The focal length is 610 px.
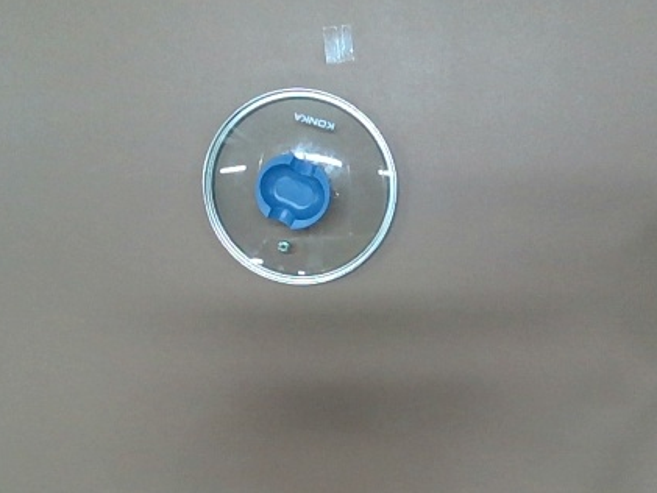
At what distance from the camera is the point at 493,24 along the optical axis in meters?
0.516

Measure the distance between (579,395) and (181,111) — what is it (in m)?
0.445

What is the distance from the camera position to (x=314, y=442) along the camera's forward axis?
22.49 inches

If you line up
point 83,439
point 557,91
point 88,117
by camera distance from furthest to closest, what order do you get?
1. point 83,439
2. point 88,117
3. point 557,91

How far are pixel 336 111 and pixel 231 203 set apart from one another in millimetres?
123

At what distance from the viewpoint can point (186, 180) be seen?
552 mm

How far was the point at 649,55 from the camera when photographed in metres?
0.508

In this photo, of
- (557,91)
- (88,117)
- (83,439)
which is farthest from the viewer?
(83,439)

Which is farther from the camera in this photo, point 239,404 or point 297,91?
point 239,404

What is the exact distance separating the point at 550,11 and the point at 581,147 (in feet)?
0.381

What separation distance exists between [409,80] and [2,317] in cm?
43.4

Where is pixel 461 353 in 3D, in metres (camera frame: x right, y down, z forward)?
(0.123, 0.099, 0.550)

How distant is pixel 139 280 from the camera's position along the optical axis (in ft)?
1.858

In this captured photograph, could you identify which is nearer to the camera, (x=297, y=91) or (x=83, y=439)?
(x=297, y=91)

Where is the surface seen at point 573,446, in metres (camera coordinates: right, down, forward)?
(0.234, 0.191, 0.552)

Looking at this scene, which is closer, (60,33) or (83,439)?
(60,33)

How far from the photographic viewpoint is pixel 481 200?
533 millimetres

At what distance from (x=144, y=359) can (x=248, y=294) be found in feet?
0.394

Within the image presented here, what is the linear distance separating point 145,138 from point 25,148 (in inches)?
4.32

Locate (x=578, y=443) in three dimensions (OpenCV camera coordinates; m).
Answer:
(0.238, 0.188, 0.551)

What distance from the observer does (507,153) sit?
1.728ft

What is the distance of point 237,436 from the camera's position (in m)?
0.577

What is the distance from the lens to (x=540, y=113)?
20.49 inches
